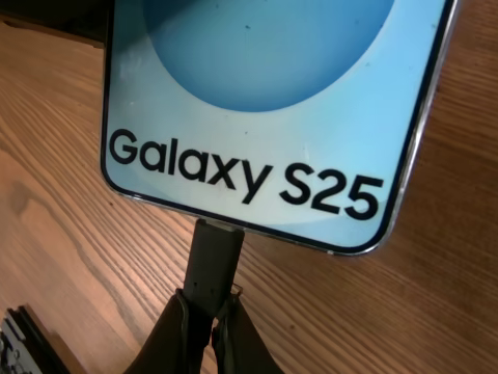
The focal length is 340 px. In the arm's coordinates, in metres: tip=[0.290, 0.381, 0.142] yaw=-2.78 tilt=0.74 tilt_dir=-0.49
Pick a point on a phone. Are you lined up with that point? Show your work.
Phone: pixel (268, 94)
Where the gripper would land if lowered vertically: (205, 309)
Offset right in the picture: about 0.027 m
Offset up in the picture: about 0.051 m
Picture right, in the arm's axes = (cos(yaw), sin(yaw)) = (cos(-2.78), sin(-2.78)) = (-0.935, -0.354)
Picture up, in the arm's axes = (-sin(yaw), cos(yaw)) = (0.354, -0.935)
Move = offset right * picture right + offset up * picture up = 0.027 * (-0.935, -0.354) + 0.051 * (0.354, -0.935) = (-0.007, -0.057) m
Target = tip + move = (0.290, 0.381) + (-0.007, -0.057) = (0.283, 0.324) m
Length of the move = sqrt((-0.007)^2 + (-0.057)^2) = 0.057 m
Lined up (within 0.02 m)? 0.057 >= 0.02, so no
